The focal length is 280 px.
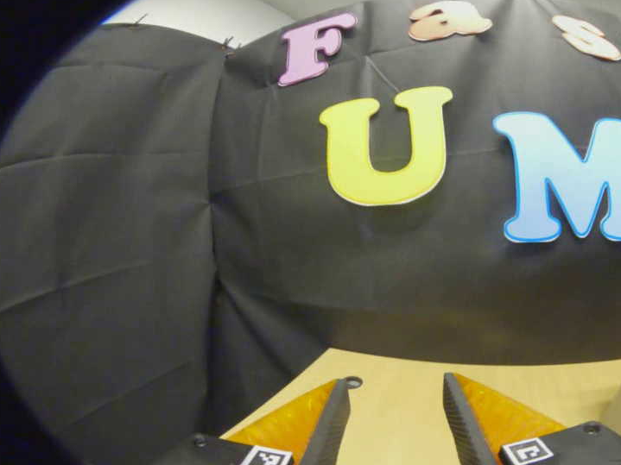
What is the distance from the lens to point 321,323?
0.781 m

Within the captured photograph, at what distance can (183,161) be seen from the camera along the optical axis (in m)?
0.876

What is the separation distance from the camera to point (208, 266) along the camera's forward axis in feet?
3.168

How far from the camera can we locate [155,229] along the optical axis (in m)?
0.789

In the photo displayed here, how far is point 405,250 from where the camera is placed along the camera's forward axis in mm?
623

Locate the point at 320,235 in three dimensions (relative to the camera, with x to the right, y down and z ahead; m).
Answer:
(0.027, 0.010, 0.746)

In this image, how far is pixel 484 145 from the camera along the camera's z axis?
0.507 meters

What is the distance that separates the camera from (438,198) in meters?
0.576

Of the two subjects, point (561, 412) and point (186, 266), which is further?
point (186, 266)

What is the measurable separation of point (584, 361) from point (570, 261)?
33.4cm

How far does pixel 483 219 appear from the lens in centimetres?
51.8

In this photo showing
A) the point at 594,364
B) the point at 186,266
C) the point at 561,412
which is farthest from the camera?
the point at 186,266

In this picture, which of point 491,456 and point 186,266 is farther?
point 186,266

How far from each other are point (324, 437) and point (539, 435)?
8.4 cm

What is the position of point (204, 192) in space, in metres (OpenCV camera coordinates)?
(-0.399, -0.168, 0.966)

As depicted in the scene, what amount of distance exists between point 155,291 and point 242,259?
330mm

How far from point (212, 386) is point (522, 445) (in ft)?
3.649

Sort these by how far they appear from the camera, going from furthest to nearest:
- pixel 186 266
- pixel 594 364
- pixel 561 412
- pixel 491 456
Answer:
pixel 186 266 → pixel 594 364 → pixel 561 412 → pixel 491 456

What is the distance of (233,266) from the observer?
960 millimetres

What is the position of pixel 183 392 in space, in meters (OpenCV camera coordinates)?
(-0.503, 0.595, 0.753)

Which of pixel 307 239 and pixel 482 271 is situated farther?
pixel 307 239

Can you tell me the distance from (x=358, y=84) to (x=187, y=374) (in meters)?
1.169

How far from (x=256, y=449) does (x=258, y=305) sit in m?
0.876
